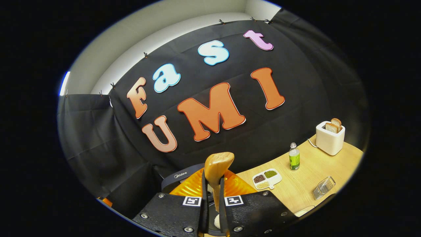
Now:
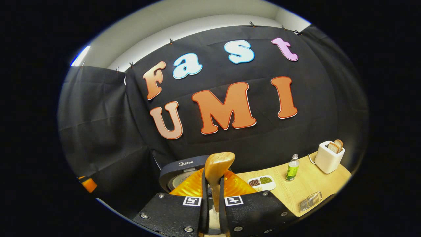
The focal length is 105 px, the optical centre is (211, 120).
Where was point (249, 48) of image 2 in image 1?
[222, 47]
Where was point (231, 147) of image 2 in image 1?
[227, 148]
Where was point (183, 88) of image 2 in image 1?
[167, 100]
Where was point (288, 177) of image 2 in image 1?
[292, 166]
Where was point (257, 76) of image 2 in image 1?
[236, 74]
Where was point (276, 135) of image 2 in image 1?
[269, 127]
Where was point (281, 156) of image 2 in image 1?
[280, 147]
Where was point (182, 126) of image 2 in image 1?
[175, 138]
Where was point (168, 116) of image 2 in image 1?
[160, 130]
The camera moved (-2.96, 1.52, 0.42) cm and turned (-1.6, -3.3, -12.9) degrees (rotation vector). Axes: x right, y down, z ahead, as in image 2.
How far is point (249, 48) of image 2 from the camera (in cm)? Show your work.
Match in image 1: (222, 47)
Lens distortion: too large to triangulate
Depth: about 53.1 cm
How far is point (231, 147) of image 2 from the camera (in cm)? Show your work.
Match in image 1: (227, 148)
Lens distortion: too large to triangulate
Depth: about 68.3 cm
